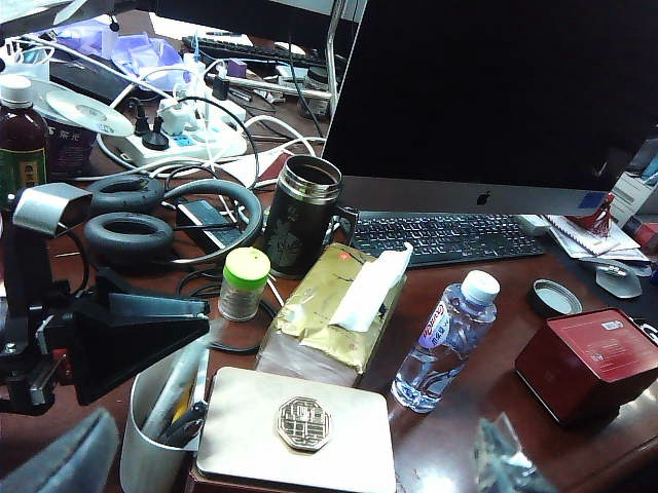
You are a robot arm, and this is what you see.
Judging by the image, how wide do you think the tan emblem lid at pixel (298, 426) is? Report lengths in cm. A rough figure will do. About 4 centimetres.
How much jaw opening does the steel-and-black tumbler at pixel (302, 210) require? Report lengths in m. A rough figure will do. About 0.08 metres.
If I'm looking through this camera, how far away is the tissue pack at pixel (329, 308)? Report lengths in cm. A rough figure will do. About 49 centimetres.
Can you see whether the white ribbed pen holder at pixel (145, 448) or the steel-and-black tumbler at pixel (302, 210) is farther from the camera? The steel-and-black tumbler.
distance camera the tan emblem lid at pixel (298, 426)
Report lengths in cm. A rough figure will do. About 37 centimetres.
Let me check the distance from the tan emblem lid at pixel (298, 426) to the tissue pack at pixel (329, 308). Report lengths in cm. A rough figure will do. About 14 centimetres.
